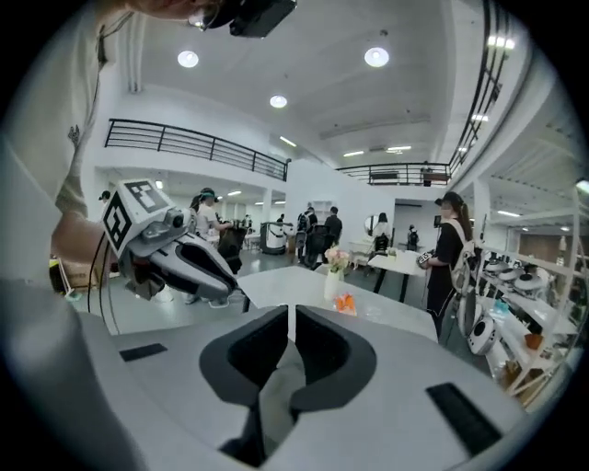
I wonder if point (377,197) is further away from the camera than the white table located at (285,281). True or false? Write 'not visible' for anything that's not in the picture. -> true
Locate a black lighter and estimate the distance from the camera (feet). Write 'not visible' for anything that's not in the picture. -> not visible
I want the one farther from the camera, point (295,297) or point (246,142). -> point (246,142)
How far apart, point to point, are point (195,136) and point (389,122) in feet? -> 22.7
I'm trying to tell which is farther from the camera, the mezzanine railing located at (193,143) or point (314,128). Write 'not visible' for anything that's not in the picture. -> point (314,128)
